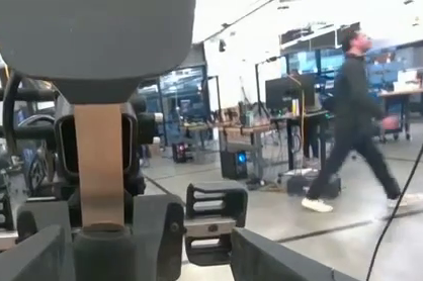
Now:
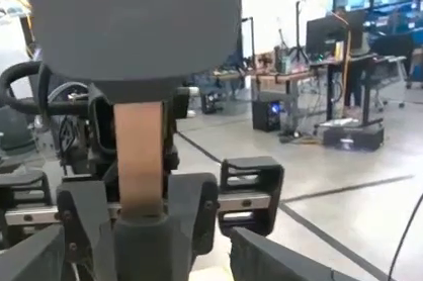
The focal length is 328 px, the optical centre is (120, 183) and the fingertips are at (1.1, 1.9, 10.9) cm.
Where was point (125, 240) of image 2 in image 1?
[86, 255]
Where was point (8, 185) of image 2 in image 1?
out of view
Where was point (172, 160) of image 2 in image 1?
[138, 184]
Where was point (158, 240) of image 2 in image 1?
[120, 256]
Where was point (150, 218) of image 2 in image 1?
[111, 232]
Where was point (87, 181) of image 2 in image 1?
[51, 202]
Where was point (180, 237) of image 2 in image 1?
[144, 258]
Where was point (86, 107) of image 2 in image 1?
[53, 131]
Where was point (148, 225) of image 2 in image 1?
[109, 239]
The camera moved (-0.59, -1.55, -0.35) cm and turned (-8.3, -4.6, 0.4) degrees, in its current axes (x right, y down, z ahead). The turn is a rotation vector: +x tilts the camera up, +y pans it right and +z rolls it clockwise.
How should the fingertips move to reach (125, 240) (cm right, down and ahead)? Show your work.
Match in image 1: (86, 255)
Lens distortion: small
Corrected for the turn = (86, 255) rotated by (8.3, 4.6, -0.4) degrees = (113, 206)
Parallax in y = 206 - 240 = -34 px
Pixels from centre = 206 - 183 = 23 px
Depth = (focal length * move down - pixels from centre * move ahead) / parallax = (328 * (-1.55) - 23 * (-0.35)) / (-34) = (-508.4 - (-8.05)) / (-34) = -500.35 / (-34) = 14.7 cm
Right of the camera = (x - centre x) * depth / focal length = (125 - 120) * 14.7 / 328 = 0.2 cm
Down from the camera = (y - centre y) * depth / focal length = (240 - 183) * 14.7 / 328 = 2.6 cm
From the fingertips = (right, down, depth) - fingertips = (0.2, 2.6, 14.7) - (1.1, 1.9, 10.9) = (-0.9, 0.7, 3.8) cm
Between the fingers? no
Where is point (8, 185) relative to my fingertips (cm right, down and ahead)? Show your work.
Match in image 1: out of view, so can't triangulate
Depth by eye: about 20.2 cm
Right of the camera = (x - centre x) * depth / focal length = (8 - 120) * 20.2 / 328 = -6.9 cm
Down from the camera = (y - centre y) * depth / focal length = (185 - 183) * 20.2 / 328 = 0.1 cm
From the fingertips = (right, down, depth) - fingertips = (-6.9, 0.1, 20.2) - (1.1, 1.9, 10.9) = (-8.0, -1.8, 9.3) cm
Between the fingers? no
